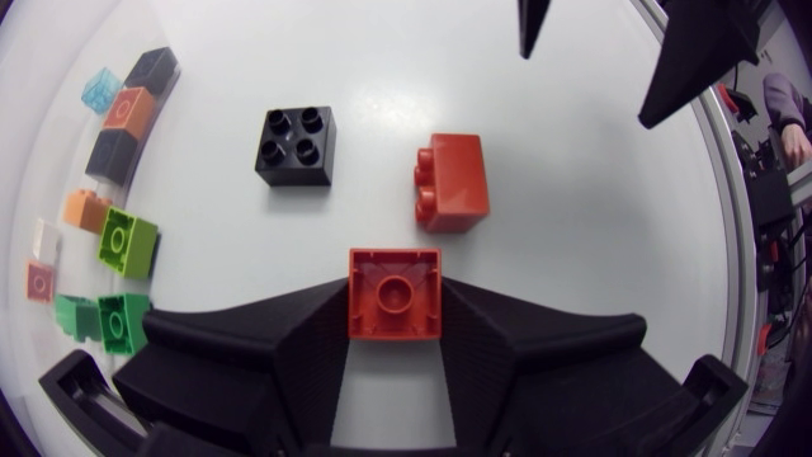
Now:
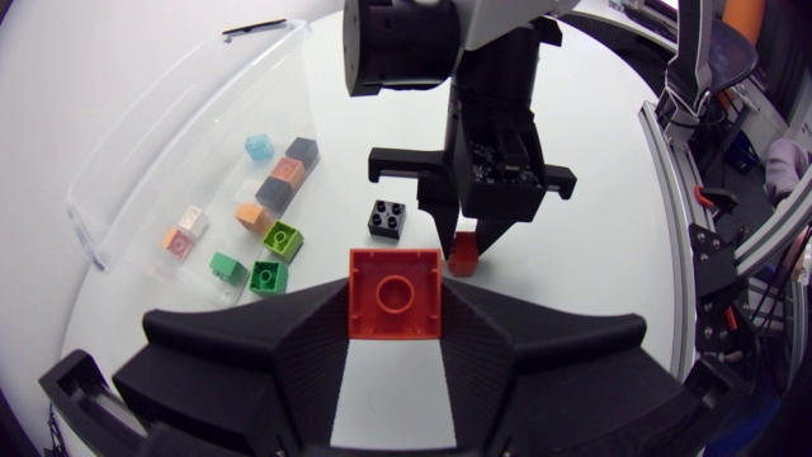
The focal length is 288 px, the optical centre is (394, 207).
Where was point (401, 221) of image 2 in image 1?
[327, 145]
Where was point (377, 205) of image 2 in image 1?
[270, 121]
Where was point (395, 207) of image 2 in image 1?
[308, 117]
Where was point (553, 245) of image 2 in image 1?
[607, 156]
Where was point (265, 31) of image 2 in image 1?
out of view
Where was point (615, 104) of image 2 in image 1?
out of view
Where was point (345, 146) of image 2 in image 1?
[219, 42]
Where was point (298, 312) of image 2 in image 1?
on the gripper
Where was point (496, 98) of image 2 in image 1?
out of view
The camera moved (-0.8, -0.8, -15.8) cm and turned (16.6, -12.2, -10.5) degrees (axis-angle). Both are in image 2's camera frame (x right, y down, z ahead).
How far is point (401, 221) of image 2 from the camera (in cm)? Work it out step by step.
In image 1: (327, 145)
Lens distortion: small
Corrected for the turn = (327, 145) rotated by (-16.6, 12.2, 10.5) degrees = (395, 225)
Shift in x = 395 - 401 = -6 px, too small to triangulate
Depth by eye ≈ 28.8 cm
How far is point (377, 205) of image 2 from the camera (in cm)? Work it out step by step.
In image 1: (270, 121)
Lens distortion: too large to triangulate
Depth by eye ≈ 29.1 cm
